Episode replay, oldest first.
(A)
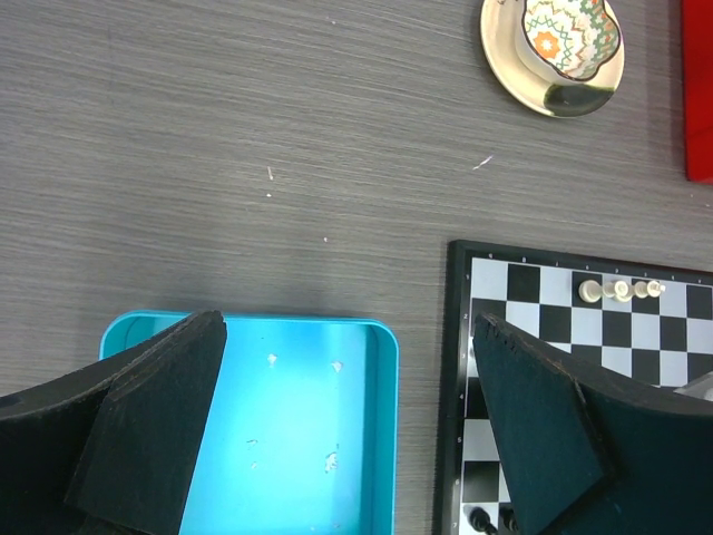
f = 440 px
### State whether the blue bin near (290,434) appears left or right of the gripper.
Left.

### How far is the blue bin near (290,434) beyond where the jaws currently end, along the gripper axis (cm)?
~3.2 cm.

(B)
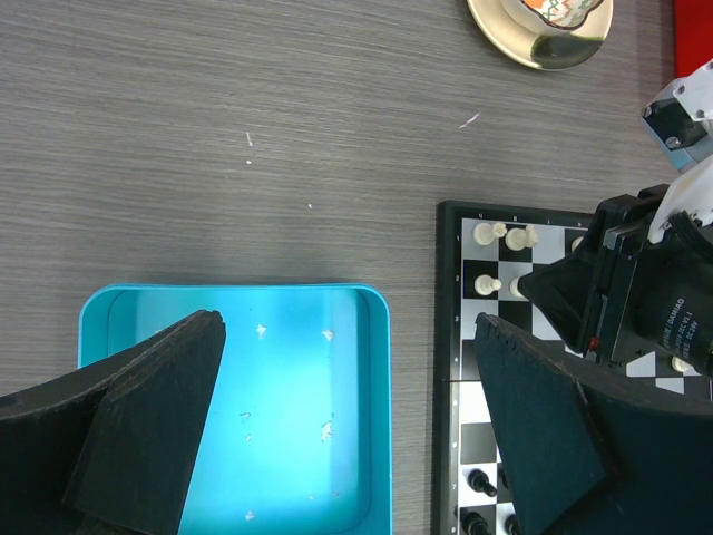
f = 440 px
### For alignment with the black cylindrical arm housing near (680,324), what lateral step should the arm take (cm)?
Right: 16.0 cm.

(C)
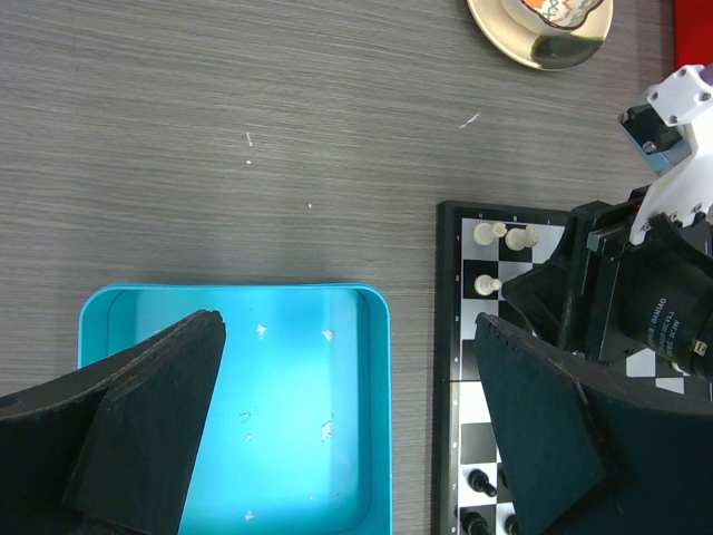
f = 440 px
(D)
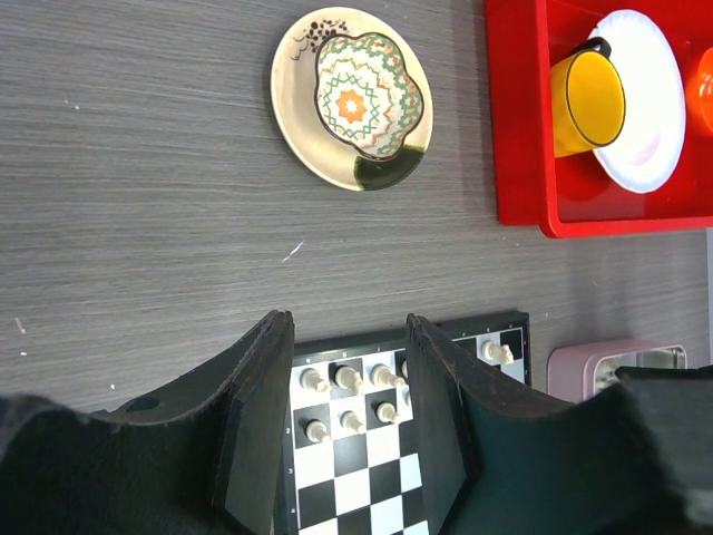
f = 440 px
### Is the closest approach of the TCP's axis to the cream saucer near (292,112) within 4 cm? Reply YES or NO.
NO.

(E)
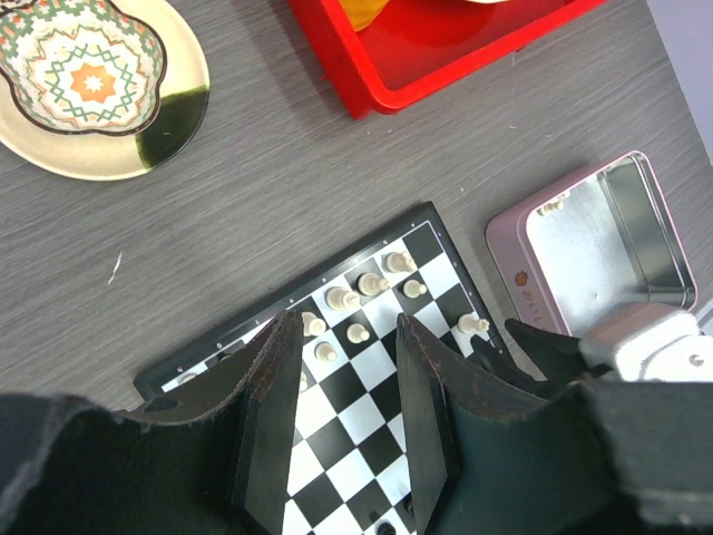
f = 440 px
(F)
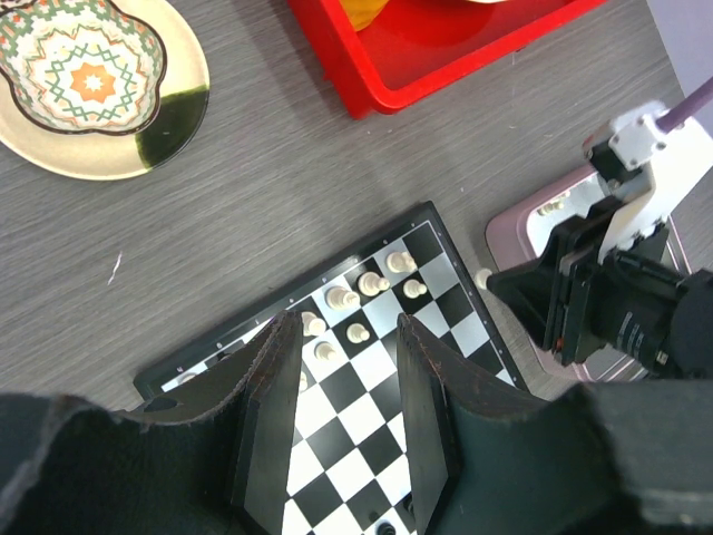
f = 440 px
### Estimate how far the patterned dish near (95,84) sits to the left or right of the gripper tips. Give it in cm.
Left: 17.9 cm.

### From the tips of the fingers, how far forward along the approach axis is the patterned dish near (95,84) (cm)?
~21.4 cm.

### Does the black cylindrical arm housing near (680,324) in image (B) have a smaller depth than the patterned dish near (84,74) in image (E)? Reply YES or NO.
YES.

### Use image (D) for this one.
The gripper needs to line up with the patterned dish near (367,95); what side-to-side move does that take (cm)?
Right: 1.5 cm.

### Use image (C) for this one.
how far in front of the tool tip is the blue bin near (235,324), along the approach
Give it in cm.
~9.2 cm.

